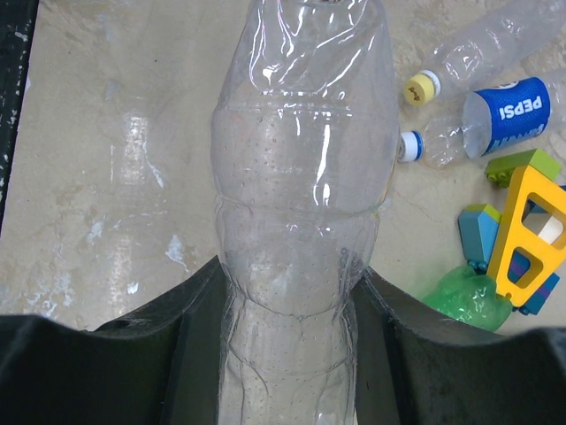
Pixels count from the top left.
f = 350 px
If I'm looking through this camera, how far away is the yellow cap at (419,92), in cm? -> 34.4 centimeters.
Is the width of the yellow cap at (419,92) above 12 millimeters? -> Yes.
